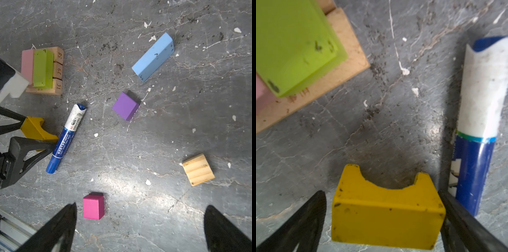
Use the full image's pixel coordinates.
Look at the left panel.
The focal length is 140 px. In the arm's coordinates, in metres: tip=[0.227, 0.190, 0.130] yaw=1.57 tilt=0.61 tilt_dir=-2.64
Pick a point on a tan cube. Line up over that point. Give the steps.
Tan cube: pixel (198, 170)
Where the gripper would land: (165, 170)
Offset right in the picture ≈ 0.044 m
Offset up in the picture ≈ 0.007 m
Picture right, in the arm's axes = (cos(yaw), sin(yaw)) = (cos(1.57), sin(1.57)) = (0.001, 1.000)
Picture up, in the arm's axes = (-sin(yaw), cos(yaw)) = (-1.000, 0.001)
Move = offset right · picture right + offset up · picture up = 0.044 · (0.001, 1.000) + 0.007 · (-1.000, 0.001) = (-0.007, 0.044) m
Target = tip + move = (0.227, 0.190) + (-0.007, 0.044) = (0.220, 0.234) m
Distance to move = √((-0.007)² + 0.044²) = 0.045 m
Lined up to begin with (within 0.02 m)? 0.045 ≥ 0.02, so no
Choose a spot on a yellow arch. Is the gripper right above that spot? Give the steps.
Yellow arch: pixel (36, 131)
Where the gripper would land: (165, 170)
Offset right in the picture ≈ -0.220 m
Offset up in the picture ≈ 0.058 m
Picture right, in the arm's axes = (cos(yaw), sin(yaw)) = (cos(1.57), sin(1.57)) = (0.001, 1.000)
Picture up, in the arm's axes = (-sin(yaw), cos(yaw)) = (-1.000, 0.001)
Move = offset right · picture right + offset up · picture up = -0.220 · (0.001, 1.000) + 0.058 · (-1.000, 0.001) = (-0.058, -0.220) m
Target = tip + move = (0.227, 0.190) + (-0.058, -0.220) = (0.169, -0.030) m
Distance to move = √((-0.058)² + (-0.220)²) = 0.228 m
Lined up (within 0.02 m)? 0.228 ≥ 0.02, so no
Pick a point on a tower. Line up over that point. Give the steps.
Tower: pixel (42, 68)
Where the gripper would land: (165, 170)
Offset right in the picture ≈ -0.202 m
Offset up in the picture ≈ 0.159 m
Picture right, in the arm's axes = (cos(yaw), sin(yaw)) = (cos(1.57), sin(1.57)) = (0.001, 1.000)
Picture up, in the arm's axes = (-sin(yaw), cos(yaw)) = (-1.000, 0.001)
Move = offset right · picture right + offset up · picture up = -0.202 · (0.001, 1.000) + 0.159 · (-1.000, 0.001) = (-0.159, -0.202) m
Target = tip + move = (0.227, 0.190) + (-0.159, -0.202) = (0.068, -0.012) m
Distance to move = √((-0.159)² + (-0.202)²) = 0.257 m
Lined up to begin with (within 0.02 m)? 0.257 ≥ 0.02, so no
